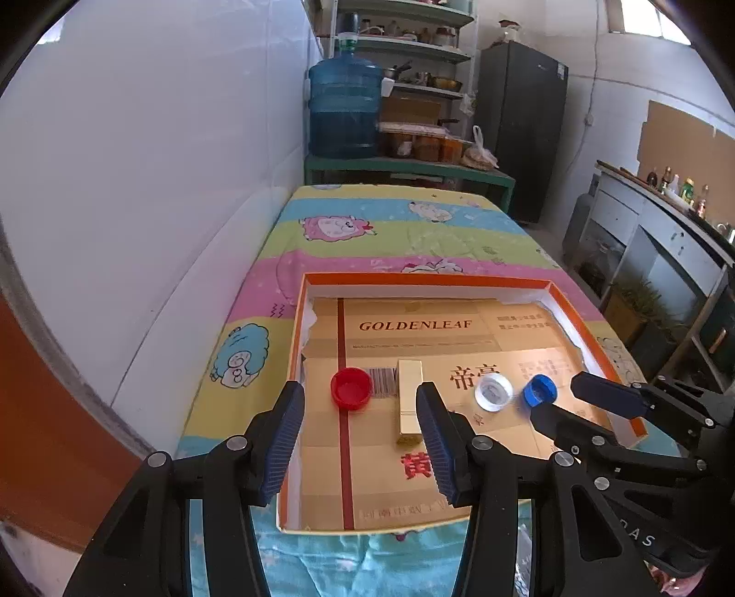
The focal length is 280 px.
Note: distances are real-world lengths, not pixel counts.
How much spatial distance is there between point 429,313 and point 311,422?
0.536ft

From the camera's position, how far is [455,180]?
1928mm

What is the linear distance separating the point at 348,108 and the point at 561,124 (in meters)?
1.811

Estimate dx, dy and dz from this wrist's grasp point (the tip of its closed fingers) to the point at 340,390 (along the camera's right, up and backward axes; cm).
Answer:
(-1.6, -2.1, -7.4)

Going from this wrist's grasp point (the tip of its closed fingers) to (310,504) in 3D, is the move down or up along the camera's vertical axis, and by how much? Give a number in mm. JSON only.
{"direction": "down", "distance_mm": 84}

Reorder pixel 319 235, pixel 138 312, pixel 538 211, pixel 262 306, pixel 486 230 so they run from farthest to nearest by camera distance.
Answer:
pixel 538 211
pixel 486 230
pixel 319 235
pixel 262 306
pixel 138 312

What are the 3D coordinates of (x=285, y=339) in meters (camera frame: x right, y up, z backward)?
(-0.069, -0.022, -0.250)

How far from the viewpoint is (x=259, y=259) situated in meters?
0.363

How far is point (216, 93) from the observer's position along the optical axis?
188 millimetres

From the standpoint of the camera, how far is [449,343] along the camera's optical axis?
25.2 cm

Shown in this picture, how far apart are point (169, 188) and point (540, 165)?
2.364 meters

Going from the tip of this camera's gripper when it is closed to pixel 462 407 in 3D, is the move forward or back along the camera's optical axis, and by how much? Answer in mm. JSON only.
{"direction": "forward", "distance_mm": 72}

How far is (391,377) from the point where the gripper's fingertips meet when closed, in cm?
9.3

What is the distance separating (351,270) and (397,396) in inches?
7.35

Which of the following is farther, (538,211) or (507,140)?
(538,211)

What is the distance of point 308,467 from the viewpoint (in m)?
0.166

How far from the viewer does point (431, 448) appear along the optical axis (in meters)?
0.092

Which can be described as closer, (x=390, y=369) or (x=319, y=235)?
(x=390, y=369)

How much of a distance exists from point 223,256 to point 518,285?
0.335m

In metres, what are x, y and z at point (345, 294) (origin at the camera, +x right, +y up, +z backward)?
(-0.017, 0.021, -0.294)

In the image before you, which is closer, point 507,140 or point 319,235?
point 319,235

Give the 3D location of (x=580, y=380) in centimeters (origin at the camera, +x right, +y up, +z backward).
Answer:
(14.1, -4.2, -13.9)

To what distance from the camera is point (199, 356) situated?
21.4 centimetres

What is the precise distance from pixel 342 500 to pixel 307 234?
36.7cm

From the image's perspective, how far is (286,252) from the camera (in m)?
0.370

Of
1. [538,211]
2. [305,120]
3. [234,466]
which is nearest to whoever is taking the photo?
[234,466]

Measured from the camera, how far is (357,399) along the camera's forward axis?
0.656 feet
